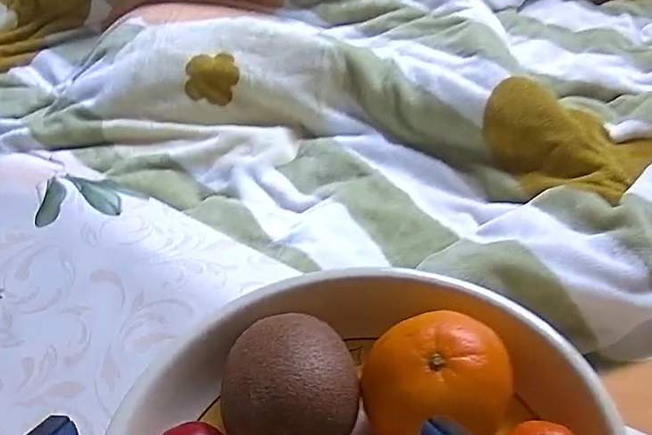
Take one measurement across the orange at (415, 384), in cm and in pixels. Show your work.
Physical size ~ 5.5 cm
Edge pixels: (362, 396), (510, 365)
Size in pixels = sqrt((510 - 362)**2 + (396 - 365)**2) = 151 px
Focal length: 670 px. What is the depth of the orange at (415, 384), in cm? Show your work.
Depth = focal length * physical size / size in pixels = 670 * 5.5 / 151 = 24.4 cm
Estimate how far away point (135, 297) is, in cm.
32.7
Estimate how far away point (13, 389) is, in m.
0.303
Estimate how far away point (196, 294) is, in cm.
32.3
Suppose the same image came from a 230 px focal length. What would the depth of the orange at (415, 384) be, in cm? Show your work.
Depth = focal length * physical size / size in pixels = 230 * 5.5 / 151 = 8.4 cm
